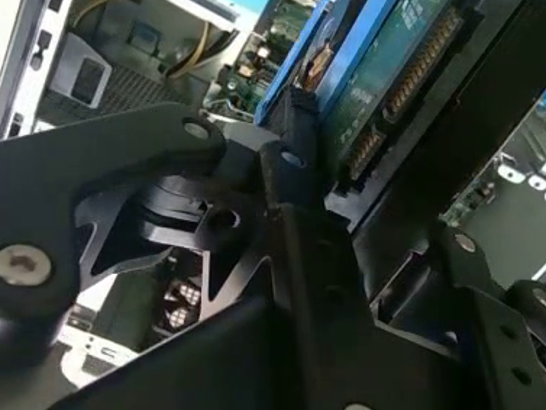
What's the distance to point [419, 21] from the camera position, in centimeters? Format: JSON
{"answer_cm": 11.7}

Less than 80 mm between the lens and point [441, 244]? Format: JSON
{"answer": false}

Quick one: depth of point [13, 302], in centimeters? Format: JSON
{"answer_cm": 6.6}

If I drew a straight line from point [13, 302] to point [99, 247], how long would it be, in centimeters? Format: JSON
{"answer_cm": 3.4}

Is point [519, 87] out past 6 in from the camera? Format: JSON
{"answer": false}

